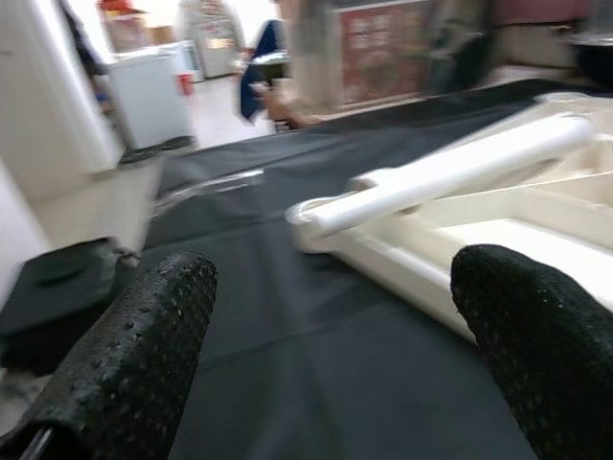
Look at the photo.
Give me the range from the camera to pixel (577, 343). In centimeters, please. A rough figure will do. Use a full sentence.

Relative to the camera, pixel (577, 343) sits at a depth of 6 centimeters.

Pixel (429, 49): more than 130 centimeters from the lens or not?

no

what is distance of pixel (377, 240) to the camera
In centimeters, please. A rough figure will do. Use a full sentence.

Looking through the camera, pixel (377, 240) is about 39 centimeters away.

